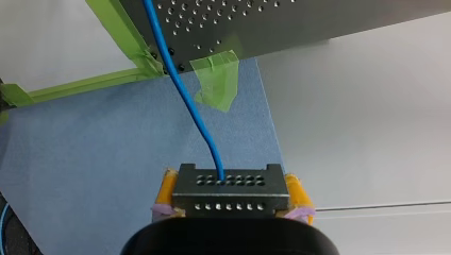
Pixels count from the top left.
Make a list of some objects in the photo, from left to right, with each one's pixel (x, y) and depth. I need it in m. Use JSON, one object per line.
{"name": "green tape", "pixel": [3, 116], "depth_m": 0.663}
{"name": "green tape", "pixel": [12, 94], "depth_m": 0.592}
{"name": "blue mat", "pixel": [82, 173], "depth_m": 0.725}
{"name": "green tape", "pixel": [112, 15], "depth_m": 0.426}
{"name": "green tape", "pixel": [128, 75], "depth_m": 0.524}
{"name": "perforated gray metal panel", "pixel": [193, 29], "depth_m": 0.430}
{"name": "green tape", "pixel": [217, 74], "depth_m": 0.485}

